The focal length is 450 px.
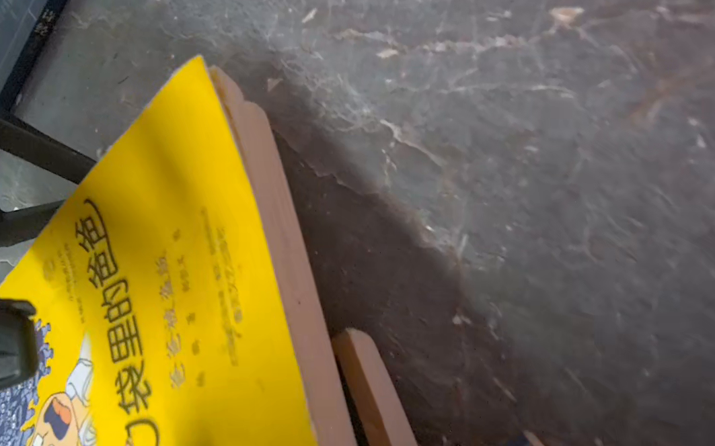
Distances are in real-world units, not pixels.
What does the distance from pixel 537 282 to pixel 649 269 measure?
23mm

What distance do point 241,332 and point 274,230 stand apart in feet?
0.08

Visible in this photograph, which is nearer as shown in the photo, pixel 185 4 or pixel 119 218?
pixel 119 218

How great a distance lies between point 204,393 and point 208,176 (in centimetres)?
5.1

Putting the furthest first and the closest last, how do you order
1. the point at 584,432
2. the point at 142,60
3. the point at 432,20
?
the point at 142,60 > the point at 432,20 > the point at 584,432

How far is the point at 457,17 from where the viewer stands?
14.2 cm

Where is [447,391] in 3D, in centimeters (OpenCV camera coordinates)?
(2.4, 4.4, 12.9)

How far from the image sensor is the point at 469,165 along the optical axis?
135mm

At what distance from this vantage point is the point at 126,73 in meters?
0.19

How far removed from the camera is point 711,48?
11.9 cm

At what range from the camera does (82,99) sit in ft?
0.67

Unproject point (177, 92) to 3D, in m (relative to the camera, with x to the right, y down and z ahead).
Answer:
(-0.051, -0.034, 0.122)

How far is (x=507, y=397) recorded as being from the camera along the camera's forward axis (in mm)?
124

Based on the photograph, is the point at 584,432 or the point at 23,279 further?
the point at 23,279

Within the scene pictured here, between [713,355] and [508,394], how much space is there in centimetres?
4.3

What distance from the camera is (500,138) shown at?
0.13m

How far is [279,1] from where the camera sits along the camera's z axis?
6.54 inches

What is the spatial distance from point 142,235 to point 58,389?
61 millimetres

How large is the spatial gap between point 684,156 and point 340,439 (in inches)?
3.88

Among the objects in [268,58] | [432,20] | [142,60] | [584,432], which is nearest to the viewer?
[584,432]

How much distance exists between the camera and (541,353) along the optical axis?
123mm

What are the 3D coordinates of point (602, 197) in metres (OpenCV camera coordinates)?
(0.058, -0.005, 0.123)

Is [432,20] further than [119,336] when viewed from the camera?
Yes
